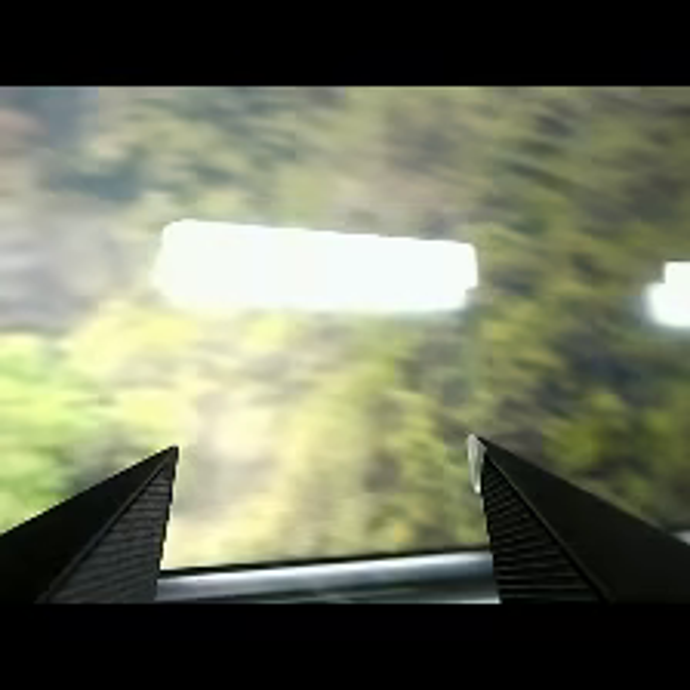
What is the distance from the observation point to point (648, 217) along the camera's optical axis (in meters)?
0.509

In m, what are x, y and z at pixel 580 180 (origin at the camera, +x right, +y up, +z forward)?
(0.172, 0.117, 0.491)

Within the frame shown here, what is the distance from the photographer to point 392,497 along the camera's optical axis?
0.441 metres

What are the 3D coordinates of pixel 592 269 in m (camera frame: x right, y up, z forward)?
(0.182, 0.059, 0.496)

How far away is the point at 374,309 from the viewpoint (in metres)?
0.441

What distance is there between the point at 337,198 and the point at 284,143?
0.044 m

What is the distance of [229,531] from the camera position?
406 millimetres

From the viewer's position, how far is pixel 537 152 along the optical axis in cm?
48.1

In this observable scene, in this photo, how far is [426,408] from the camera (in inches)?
17.72

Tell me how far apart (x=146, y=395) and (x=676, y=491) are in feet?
1.206

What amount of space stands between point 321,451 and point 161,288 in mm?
129

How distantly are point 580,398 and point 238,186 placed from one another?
26.1 cm

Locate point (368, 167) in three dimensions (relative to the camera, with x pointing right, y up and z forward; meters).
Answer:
(0.028, 0.114, 0.445)

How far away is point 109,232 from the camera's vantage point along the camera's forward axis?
39.3 cm

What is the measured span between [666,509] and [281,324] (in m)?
0.302

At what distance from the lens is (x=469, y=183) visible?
46.7cm

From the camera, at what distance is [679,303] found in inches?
20.57

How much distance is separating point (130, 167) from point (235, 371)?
0.124 metres
